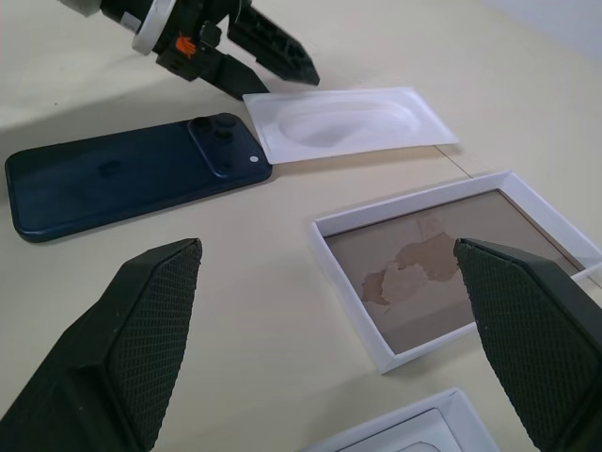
**Question:** How far is it from the surface at 78,197 over to the surface at 20,250? Roughly is fine. Answer in a sentence.
**Answer:** Measured in 3D, the distance from the surface at 78,197 to the surface at 20,250 is 4 cm.

**Question:** Find the depth of the surface at 129,230. Roughly is fine. Answer in a sentence.
**Answer:** The camera sees the surface at 129,230 at a depth of 22 cm.

**Question:** Estimate the camera's range to the surface at 501,234. Roughly is fine. Answer in a sentence.
**Answer:** Seen from the camera, the surface at 501,234 lies at a depth of 25 cm.

**Question:** dist the surface at 501,234 to the surface at 129,230? Roughly is fine. Answer in a sentence.
**Answer:** Measured in 3D, the distance from the surface at 501,234 to the surface at 129,230 is 24 cm.

**Question:** How far is the surface at 20,250 from where the picture was taken? Roughly is fine. Use a full sentence.
**Answer:** The distance between the camera and the surface at 20,250 comes out to 20 cm.

**Question:** For my depth test, please say which of the surface at 419,121 and the surface at 67,121 is the farther object. Answer in a sentence.
**Answer:** As for the surface at 419,121 and the surface at 67,121, the farther away is the surface at 419,121.

